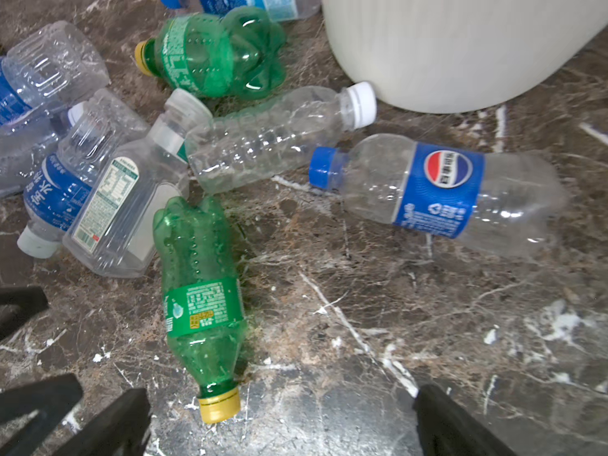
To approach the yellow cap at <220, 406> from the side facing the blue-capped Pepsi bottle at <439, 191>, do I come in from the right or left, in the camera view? right
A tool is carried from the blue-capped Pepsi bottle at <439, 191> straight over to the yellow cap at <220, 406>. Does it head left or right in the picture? left
